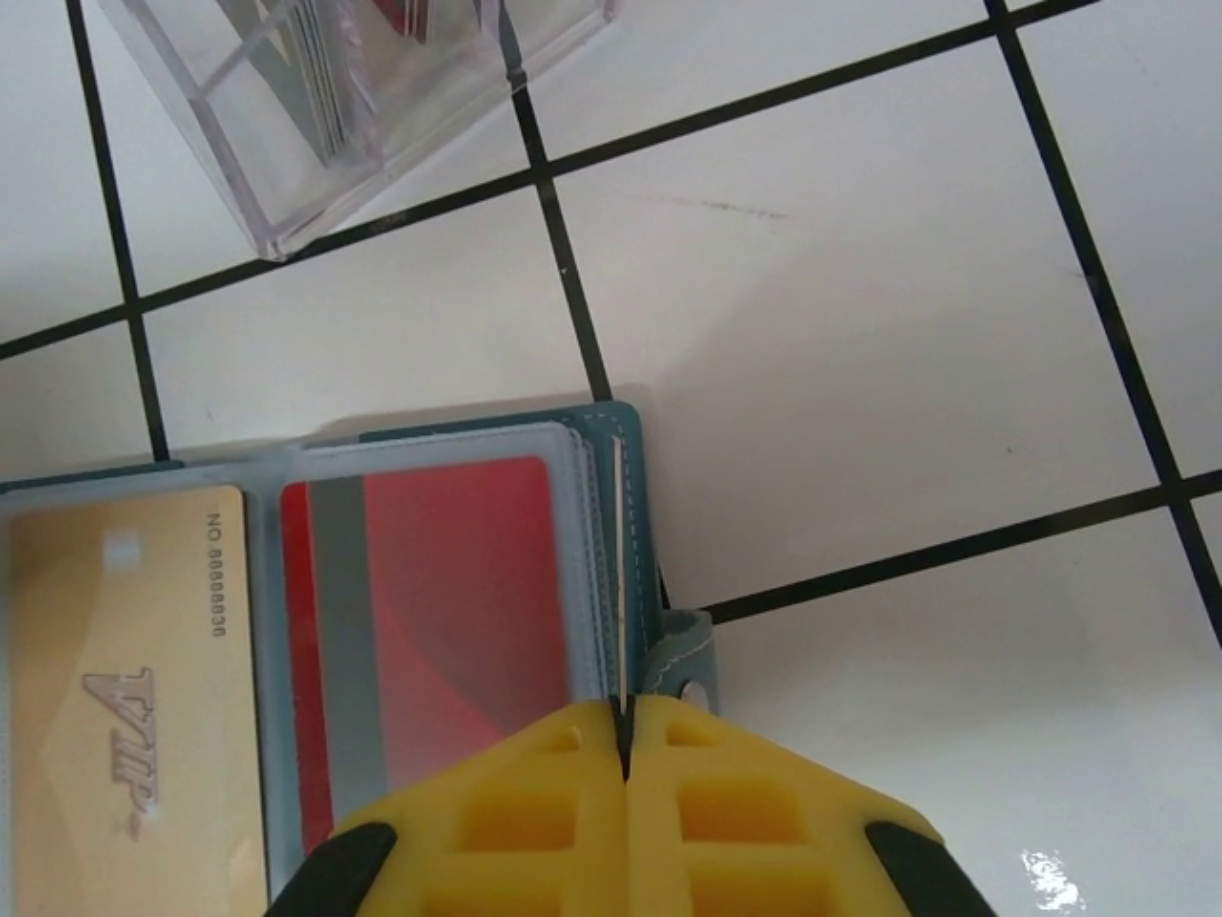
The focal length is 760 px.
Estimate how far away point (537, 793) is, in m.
0.070
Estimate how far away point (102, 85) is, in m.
0.180
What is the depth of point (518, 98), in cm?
16.6
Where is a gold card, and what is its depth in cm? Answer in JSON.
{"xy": [138, 812], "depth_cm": 14.9}
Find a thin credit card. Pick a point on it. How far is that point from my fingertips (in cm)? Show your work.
Where the fingertips would meet: at (627, 745), depth ≈ 9.3 cm
Thin credit card: at (426, 621), depth ≈ 14.5 cm
Forward = object depth - fingertip depth = 14.5 - 9.3 = 5.2 cm
Right of the fingertips ≈ -3.7 cm
Down from the fingertips ≈ -0.5 cm
Total distance = √(forward² + right² + down²) = √(5.2² + (-3.7)² + (-0.5)²) = 6.4 cm
